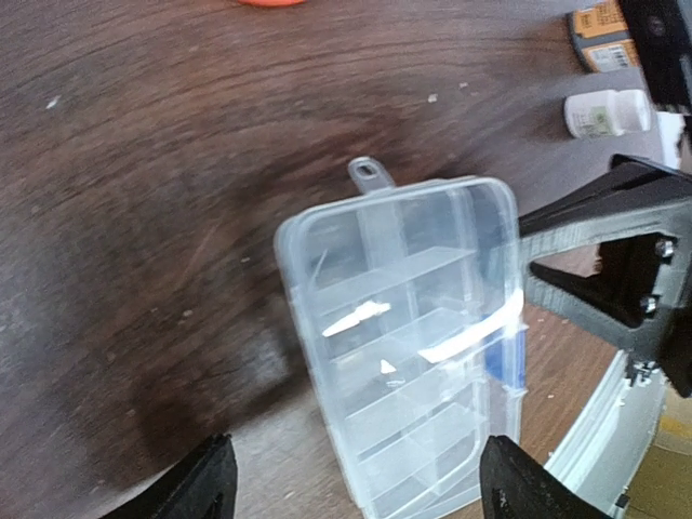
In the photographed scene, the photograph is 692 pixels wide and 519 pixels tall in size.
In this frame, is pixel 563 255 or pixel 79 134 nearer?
pixel 79 134

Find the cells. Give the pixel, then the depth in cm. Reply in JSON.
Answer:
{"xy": [377, 281], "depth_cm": 10.2}

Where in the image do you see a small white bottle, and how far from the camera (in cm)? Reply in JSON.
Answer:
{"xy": [606, 111], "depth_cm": 16.4}

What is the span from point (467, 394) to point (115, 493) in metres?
0.125

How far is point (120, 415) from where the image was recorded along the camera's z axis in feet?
0.280

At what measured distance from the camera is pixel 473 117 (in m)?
0.144

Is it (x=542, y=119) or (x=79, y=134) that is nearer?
(x=79, y=134)

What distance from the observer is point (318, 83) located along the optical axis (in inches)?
4.18

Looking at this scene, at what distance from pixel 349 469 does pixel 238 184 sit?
3.91 inches

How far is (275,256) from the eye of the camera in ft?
0.349

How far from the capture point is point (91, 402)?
80 millimetres

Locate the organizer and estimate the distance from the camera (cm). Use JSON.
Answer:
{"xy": [406, 334], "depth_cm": 10.9}

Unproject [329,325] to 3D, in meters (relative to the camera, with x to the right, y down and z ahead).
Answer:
(-0.007, 0.015, 0.100)

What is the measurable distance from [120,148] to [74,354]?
0.057m

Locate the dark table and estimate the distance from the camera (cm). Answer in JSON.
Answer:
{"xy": [161, 216], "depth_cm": 8.8}

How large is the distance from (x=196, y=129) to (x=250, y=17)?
0.134 ft

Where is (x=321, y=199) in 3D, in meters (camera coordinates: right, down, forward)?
(-0.011, -0.022, 0.112)

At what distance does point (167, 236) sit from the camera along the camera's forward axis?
89mm

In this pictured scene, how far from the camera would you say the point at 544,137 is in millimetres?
176

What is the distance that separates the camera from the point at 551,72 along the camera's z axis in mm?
179

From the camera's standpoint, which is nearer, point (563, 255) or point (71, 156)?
point (71, 156)
